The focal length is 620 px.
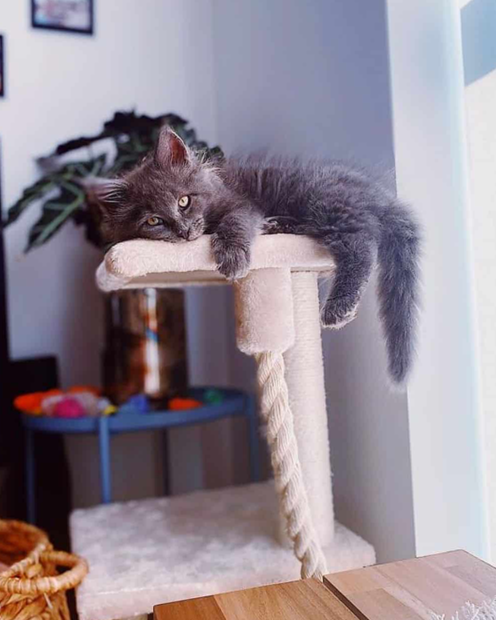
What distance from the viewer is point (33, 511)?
5.18 ft

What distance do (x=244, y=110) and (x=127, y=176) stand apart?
0.84 meters

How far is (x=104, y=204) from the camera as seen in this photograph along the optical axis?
2.97 ft

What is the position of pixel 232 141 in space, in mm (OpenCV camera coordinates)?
(-43, -475, 1729)

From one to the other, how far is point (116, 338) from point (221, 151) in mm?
646

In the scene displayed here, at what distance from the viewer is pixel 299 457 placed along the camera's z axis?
956 mm

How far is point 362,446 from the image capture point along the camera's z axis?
1076 millimetres

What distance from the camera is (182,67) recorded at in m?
1.89

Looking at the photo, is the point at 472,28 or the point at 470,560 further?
the point at 472,28

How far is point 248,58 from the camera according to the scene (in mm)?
1596

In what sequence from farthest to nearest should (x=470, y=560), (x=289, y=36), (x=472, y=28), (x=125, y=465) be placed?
(x=125, y=465), (x=289, y=36), (x=472, y=28), (x=470, y=560)

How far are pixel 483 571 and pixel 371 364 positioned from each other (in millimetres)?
397

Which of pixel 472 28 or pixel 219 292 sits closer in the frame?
pixel 472 28

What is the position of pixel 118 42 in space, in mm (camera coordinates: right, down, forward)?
(-387, -800, 1832)

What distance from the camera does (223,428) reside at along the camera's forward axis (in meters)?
1.91

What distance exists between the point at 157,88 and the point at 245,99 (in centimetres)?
39

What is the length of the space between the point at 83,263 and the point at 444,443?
1.23m

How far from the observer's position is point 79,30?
1.78 meters

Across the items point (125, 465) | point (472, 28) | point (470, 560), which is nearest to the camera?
point (470, 560)

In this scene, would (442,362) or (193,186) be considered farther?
(442,362)

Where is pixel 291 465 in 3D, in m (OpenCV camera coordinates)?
(0.06, 0.21, 0.83)

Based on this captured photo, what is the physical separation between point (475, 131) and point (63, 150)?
1.01m

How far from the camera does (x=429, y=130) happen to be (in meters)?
0.95
